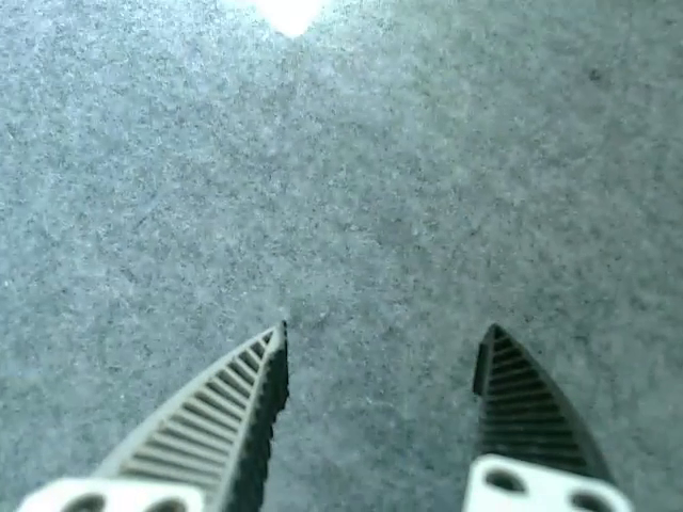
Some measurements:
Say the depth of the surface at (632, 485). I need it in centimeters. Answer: The surface at (632, 485) sits about 16.7 centimeters away.
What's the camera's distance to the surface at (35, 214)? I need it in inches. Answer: Depth: 6.5 inches.
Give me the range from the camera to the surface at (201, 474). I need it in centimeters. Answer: That's 8.0 centimeters.
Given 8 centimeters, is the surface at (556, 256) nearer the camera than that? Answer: No.
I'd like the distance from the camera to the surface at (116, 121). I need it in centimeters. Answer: It's about 17.3 centimeters away.
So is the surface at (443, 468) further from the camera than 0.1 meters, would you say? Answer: Yes.
